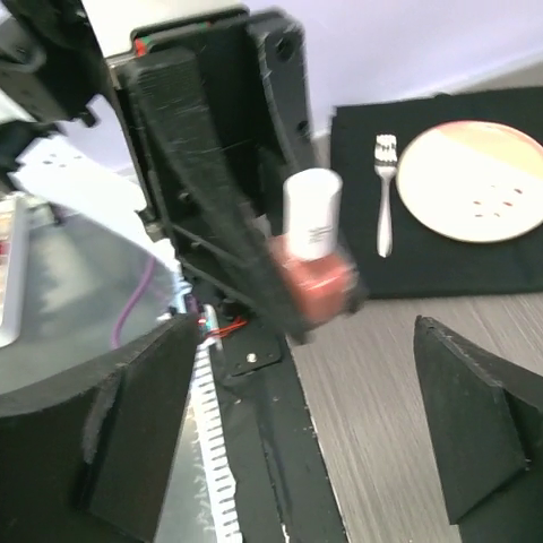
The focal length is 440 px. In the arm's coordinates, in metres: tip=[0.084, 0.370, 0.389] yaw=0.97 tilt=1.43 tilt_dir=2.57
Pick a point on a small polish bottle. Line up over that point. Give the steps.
Small polish bottle: pixel (318, 274)
Spot straight below the gripper: (365, 473)
Offset right in the image ≈ 0.005 m, after correcting for the viewing angle (in raw pixels, the point is left of the landing spot)
Offset up in the image ≈ 0.025 m
Image right, in the arm's axes = (cos(yaw), sin(yaw)) = (cos(0.97), sin(0.97)) = (0.565, 0.825)
Image up, in the arm's axes = (-sin(yaw), cos(yaw)) = (-0.825, 0.565)
Move = offset right · image right + offset up · image up = 0.005 · (0.565, 0.825) + 0.025 · (-0.825, 0.565) = (-0.018, 0.018) m
Target = tip + move = (0.084, 0.370) + (-0.018, 0.018) = (0.066, 0.388) m
Distance to move = √((-0.018)² + 0.018²) = 0.025 m
Lined up to begin with (within 0.02 m)? 0.025 ≥ 0.02, so no
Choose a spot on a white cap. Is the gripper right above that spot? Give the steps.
White cap: pixel (313, 189)
Spot straight below the gripper: (365, 473)
Offset right in the image ≈ 0.008 m, after correcting for the viewing angle (in raw pixels, the point is left of the landing spot)
Offset up in the image ≈ 0.037 m
Image right, in the arm's axes = (cos(yaw), sin(yaw)) = (cos(0.97), sin(0.97)) = (0.565, 0.825)
Image up, in the arm's axes = (-sin(yaw), cos(yaw)) = (-0.825, 0.565)
Move = offset right · image right + offset up · image up = 0.008 · (0.565, 0.825) + 0.037 · (-0.825, 0.565) = (-0.026, 0.028) m
Target = tip + move = (0.084, 0.370) + (-0.026, 0.028) = (0.058, 0.398) m
Distance to move = √((-0.026)² + 0.028²) = 0.038 m
Lined up (within 0.02 m)? 0.038 ≥ 0.02, so no
